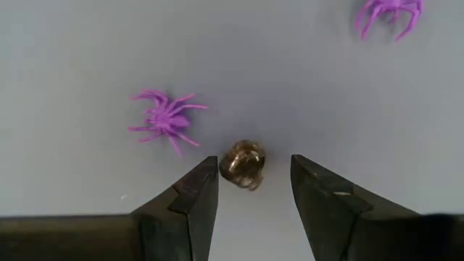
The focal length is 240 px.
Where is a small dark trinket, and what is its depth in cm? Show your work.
Location: (243, 163)
Endpoints: (234, 183), (255, 141)
Apparent span = √((255 − 234)² + (183 − 141)²) = 47 px
Actual span ≈ 2.1 cm
Distance from the camera = focal length × actual span / apparent span = 240 × 2.1 / 47 = 10.7 cm
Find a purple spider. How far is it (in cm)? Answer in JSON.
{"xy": [166, 118], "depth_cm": 10.2}
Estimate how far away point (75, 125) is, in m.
0.10
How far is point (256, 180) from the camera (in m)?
0.11
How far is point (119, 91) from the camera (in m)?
0.10
